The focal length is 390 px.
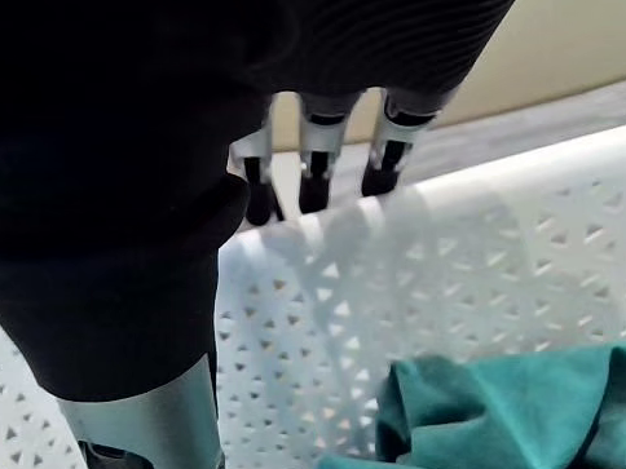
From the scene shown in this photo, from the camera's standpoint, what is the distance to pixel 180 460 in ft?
0.222

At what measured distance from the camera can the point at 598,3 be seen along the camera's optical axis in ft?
0.479

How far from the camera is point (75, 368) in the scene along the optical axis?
0.189 feet

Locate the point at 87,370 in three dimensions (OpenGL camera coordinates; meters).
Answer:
(-0.035, -0.021, -0.058)

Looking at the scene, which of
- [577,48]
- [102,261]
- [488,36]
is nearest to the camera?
[102,261]

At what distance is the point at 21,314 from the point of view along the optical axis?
0.053 m

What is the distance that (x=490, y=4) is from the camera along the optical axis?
68mm

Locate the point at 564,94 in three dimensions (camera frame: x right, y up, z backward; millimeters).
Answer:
(104, 57, -170)

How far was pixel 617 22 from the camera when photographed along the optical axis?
149mm

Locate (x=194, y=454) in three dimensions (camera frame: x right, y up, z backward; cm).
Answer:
(-2.2, -4.1, -7.0)

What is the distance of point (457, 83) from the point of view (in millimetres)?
86

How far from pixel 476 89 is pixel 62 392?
0.176m

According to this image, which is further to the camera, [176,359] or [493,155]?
[493,155]

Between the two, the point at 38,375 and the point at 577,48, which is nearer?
the point at 38,375

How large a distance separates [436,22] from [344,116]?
7.2cm

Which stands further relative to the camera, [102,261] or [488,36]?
[488,36]

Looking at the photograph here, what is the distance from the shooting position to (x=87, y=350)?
0.056 m

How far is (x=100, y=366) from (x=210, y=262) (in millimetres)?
23

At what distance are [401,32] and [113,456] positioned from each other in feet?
0.283

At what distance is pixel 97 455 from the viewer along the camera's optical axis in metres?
0.064

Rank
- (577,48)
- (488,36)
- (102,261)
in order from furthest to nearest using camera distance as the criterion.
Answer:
(577,48) > (488,36) > (102,261)

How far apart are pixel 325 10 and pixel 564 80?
147 millimetres
